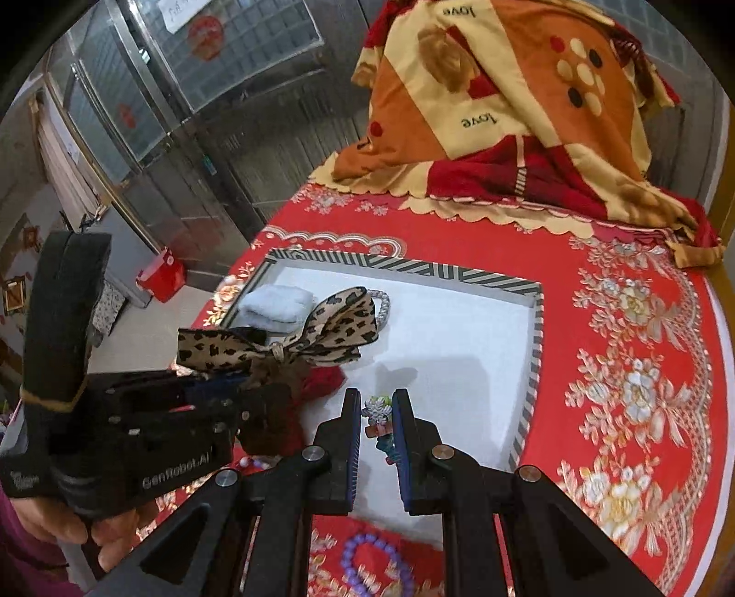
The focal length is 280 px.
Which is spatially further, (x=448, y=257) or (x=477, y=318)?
(x=448, y=257)

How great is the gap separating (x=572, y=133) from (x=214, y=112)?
3.417 ft

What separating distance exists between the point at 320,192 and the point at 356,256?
0.263 metres

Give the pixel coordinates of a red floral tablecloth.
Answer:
(634,368)

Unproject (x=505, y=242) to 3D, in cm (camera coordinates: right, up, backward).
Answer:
(16.3, 10.1, -30.5)

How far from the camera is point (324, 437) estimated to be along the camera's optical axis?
0.284 feet

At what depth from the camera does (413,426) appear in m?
0.089

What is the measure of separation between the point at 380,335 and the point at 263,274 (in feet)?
0.606

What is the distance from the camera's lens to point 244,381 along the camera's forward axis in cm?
17.0

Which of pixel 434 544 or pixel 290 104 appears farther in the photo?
pixel 290 104

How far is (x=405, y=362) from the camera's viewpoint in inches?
10.06

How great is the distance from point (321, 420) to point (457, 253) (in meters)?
0.237

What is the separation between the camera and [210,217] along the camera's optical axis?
1.188m

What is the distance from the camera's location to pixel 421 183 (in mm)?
380

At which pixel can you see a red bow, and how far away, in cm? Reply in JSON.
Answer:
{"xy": [322, 381], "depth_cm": 25.0}

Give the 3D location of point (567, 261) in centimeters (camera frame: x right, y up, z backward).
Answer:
(23.0, 7.6, -26.8)

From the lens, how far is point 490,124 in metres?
0.334

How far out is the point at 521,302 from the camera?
9.75 inches

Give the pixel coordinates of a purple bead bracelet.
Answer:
(372, 565)

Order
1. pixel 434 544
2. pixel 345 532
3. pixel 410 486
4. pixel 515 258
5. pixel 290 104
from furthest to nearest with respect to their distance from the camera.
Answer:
pixel 290 104 → pixel 515 258 → pixel 345 532 → pixel 434 544 → pixel 410 486
